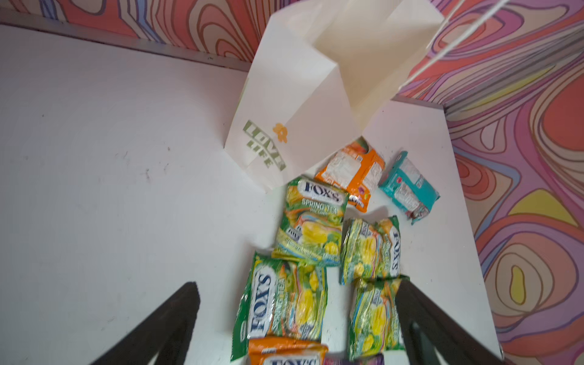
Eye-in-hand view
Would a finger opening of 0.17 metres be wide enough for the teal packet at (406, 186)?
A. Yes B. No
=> A
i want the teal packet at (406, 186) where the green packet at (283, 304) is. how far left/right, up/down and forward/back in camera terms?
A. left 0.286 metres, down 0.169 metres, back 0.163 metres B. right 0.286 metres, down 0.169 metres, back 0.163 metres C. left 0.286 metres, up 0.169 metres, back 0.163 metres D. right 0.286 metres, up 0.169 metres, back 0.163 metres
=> A
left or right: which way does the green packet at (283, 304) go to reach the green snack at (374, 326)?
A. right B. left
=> A
